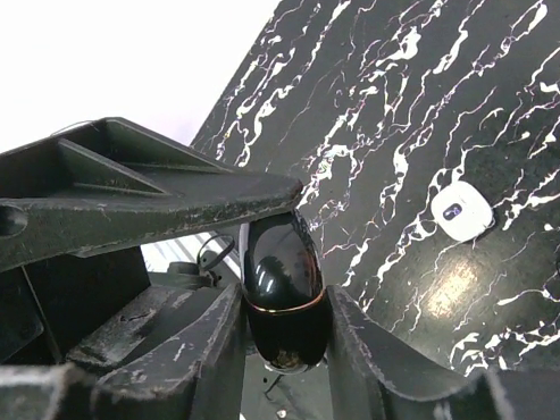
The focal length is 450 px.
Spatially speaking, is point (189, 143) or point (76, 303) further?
point (189, 143)

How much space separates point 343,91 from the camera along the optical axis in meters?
0.551

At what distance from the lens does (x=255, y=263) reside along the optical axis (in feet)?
0.392

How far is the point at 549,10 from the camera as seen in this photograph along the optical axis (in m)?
0.430

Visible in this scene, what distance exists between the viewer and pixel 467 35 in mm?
472

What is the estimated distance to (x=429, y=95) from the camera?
1.575ft

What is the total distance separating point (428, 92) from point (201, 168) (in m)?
0.395

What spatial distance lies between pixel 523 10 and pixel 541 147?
14.8 cm

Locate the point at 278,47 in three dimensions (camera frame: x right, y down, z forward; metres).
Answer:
(-0.001, -0.228, 0.637)

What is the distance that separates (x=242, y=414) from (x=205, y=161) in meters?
0.444

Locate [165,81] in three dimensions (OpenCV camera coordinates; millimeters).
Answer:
(-169, -189, 670)

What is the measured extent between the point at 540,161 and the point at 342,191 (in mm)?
202

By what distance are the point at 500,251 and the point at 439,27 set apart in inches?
10.19

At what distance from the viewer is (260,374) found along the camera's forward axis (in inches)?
20.11

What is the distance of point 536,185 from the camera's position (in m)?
0.394

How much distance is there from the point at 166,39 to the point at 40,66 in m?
0.167

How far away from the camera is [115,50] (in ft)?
1.990

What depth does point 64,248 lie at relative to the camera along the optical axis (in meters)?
0.118

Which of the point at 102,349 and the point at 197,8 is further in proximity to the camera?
the point at 197,8

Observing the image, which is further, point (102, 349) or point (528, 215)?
point (528, 215)

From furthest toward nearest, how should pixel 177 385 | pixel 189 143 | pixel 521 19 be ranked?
pixel 189 143
pixel 521 19
pixel 177 385

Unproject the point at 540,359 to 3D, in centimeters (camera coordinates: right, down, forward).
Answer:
(21.7, 12.5, 35.7)

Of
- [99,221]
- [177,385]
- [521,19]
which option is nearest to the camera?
[177,385]
